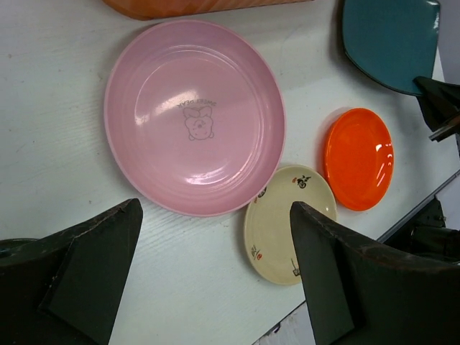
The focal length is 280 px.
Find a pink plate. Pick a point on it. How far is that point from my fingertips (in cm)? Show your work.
Where the fingertips would meet: pixel (214, 207), depth ≈ 14.9 cm
Pink plate: pixel (194, 109), depth ≈ 30.5 cm
Forward = object depth - fingertip depth = 30.5 - 14.9 = 15.6 cm
Right of the fingertips ≈ -2.7 cm
Down from the fingertips ≈ -8.8 cm
Total distance = √(forward² + right² + down²) = √(15.6² + (-2.7)² + (-8.8)²) = 18.1 cm
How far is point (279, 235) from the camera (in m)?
0.36
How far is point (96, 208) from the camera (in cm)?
26.4
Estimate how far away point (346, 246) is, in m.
0.08
